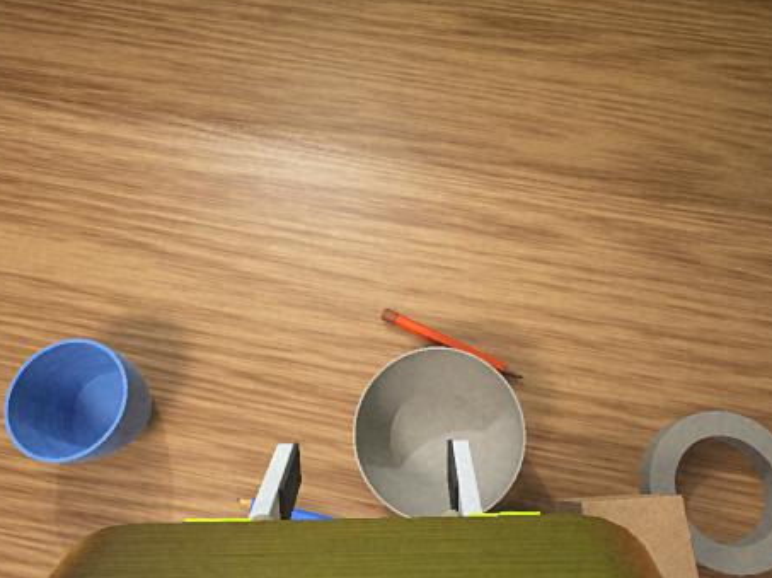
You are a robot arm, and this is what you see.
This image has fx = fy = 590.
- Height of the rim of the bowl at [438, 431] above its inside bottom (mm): 50
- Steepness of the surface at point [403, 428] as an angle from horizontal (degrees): 0
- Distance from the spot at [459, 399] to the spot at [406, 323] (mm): 75
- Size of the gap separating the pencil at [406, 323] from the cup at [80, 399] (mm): 190
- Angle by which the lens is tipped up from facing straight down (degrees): 19
